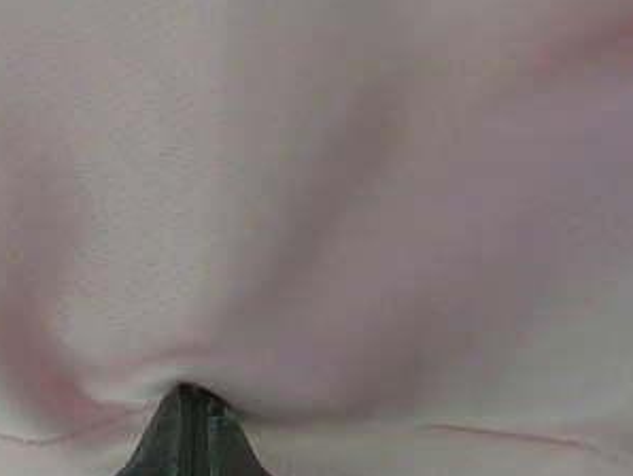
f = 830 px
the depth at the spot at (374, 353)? ~14.5 cm
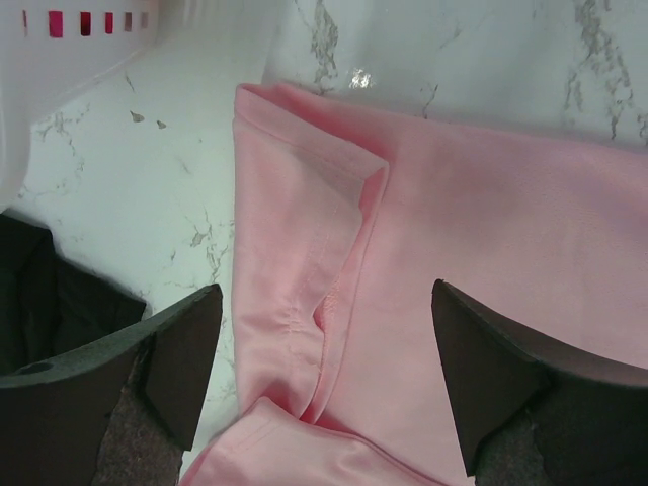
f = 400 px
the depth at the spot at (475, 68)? ~14.8 cm
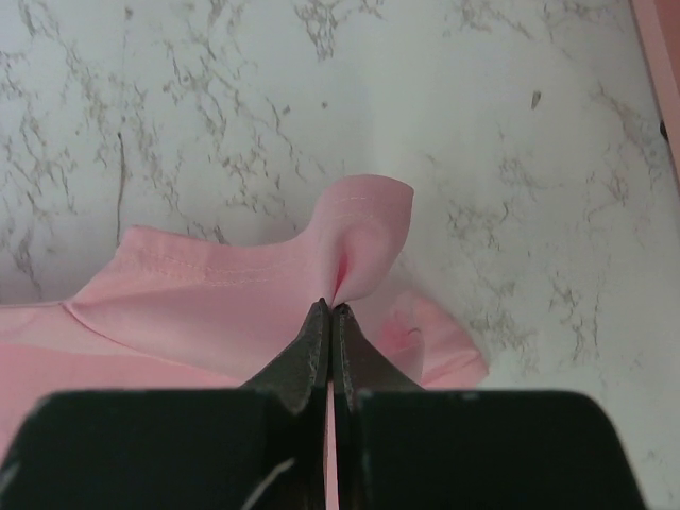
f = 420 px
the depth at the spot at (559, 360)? ~25.7 cm
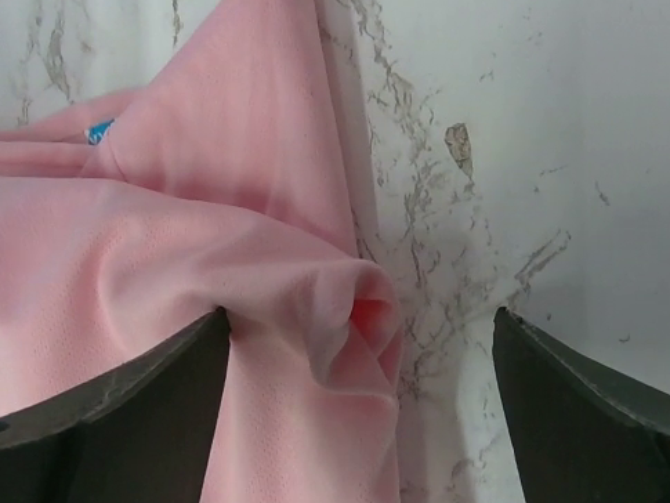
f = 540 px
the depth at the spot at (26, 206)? ~18.6 cm
